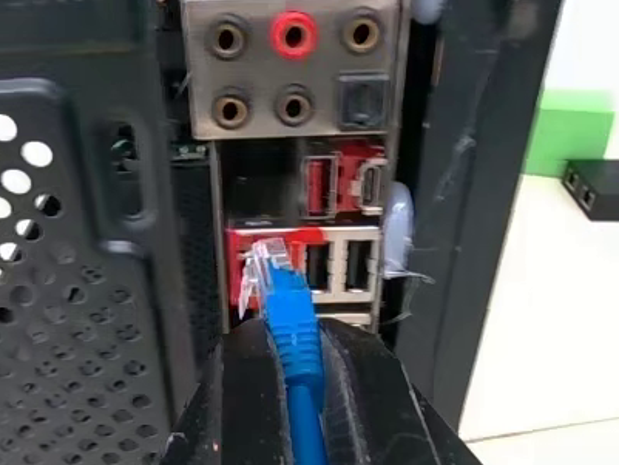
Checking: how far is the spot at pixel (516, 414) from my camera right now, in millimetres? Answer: approx. 264 mm
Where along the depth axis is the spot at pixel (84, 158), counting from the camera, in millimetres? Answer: approx. 114 mm
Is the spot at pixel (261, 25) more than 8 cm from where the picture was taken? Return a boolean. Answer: true
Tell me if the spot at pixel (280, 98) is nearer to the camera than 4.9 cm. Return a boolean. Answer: false
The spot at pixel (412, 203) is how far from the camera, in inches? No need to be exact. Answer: approx. 5 in
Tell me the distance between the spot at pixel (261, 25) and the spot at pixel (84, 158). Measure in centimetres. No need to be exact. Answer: approx. 4 cm
